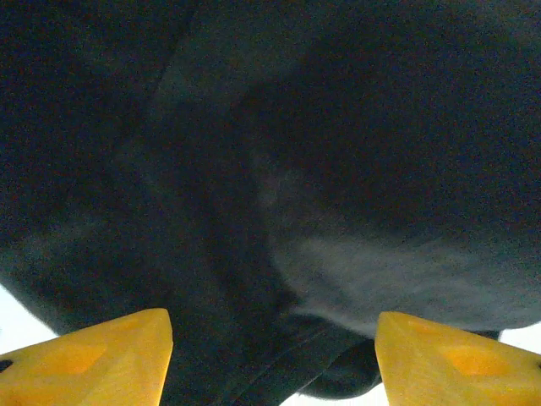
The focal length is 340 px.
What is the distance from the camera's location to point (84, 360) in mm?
71

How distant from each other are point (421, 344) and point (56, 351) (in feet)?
0.25

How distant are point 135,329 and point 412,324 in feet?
0.22

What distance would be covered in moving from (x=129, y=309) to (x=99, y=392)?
0.09 metres

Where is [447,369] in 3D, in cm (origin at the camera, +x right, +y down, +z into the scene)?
(3.3, 3.1, 6.2)

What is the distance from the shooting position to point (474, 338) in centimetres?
7.3

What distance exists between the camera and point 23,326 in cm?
15.4

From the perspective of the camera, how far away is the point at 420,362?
68 mm

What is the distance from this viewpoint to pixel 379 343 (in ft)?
0.30

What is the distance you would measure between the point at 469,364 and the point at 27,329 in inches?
7.03

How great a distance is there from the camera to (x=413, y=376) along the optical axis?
7.1cm

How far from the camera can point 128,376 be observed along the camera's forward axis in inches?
2.68

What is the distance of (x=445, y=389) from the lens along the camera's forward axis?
0.195ft

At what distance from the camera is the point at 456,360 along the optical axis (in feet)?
0.23

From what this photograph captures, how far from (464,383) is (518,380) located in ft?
0.04

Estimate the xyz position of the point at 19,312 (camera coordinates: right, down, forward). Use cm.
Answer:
(-11.5, 4.9, 15.2)

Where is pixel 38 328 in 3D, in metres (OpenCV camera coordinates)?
(-0.108, 0.058, 0.156)
